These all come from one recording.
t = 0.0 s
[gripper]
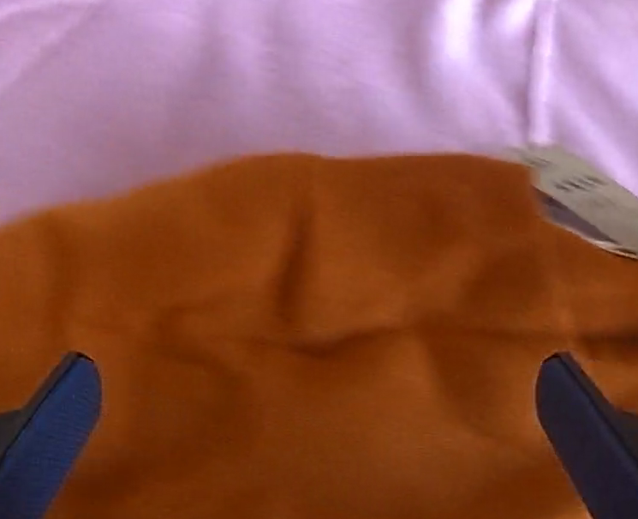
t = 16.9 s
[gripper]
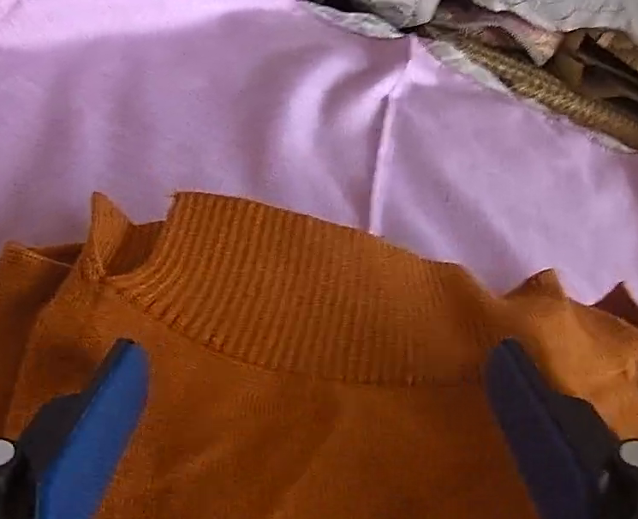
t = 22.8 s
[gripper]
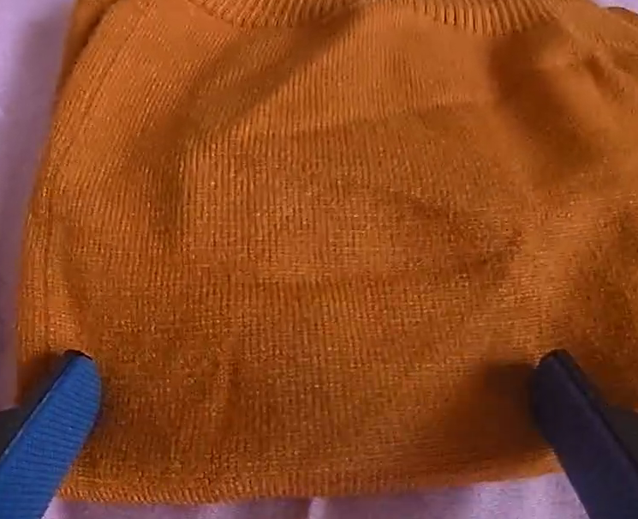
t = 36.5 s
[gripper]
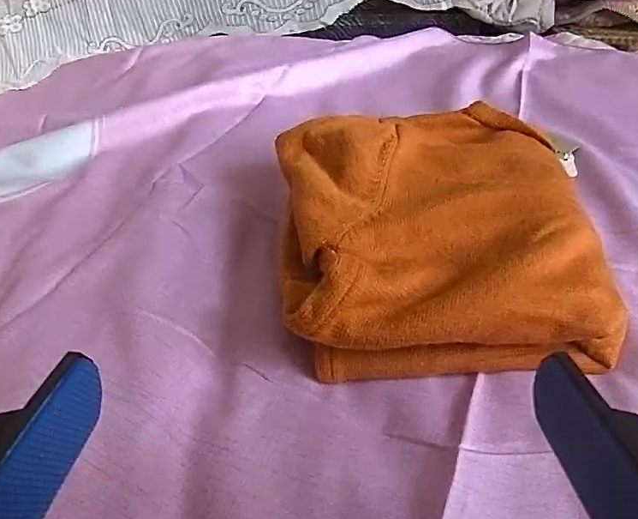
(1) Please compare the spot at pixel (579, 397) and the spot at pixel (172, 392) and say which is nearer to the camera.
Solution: the spot at pixel (579, 397)
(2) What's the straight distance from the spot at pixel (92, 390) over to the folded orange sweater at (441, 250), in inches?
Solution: 6.2 inches
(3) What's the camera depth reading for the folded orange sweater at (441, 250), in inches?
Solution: 8.7 inches
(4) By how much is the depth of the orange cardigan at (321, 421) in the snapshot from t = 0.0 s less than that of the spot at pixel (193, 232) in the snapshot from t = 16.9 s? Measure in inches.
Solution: 1.1 inches
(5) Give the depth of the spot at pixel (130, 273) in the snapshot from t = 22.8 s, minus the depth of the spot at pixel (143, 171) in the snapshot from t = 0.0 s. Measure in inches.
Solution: -3.3 inches
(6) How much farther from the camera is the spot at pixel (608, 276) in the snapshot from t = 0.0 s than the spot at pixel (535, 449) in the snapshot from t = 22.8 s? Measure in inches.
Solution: 2.3 inches
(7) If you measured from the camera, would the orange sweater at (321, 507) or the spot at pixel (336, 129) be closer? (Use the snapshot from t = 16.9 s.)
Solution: the orange sweater at (321, 507)
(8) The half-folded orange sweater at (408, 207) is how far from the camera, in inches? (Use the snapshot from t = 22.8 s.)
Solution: 4.8 inches
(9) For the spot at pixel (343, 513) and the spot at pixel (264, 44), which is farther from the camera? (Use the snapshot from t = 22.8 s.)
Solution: the spot at pixel (264, 44)
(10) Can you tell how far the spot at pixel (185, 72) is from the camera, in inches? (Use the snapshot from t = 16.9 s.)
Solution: 11.1 inches
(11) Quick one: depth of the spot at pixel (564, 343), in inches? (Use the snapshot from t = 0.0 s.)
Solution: 5.8 inches
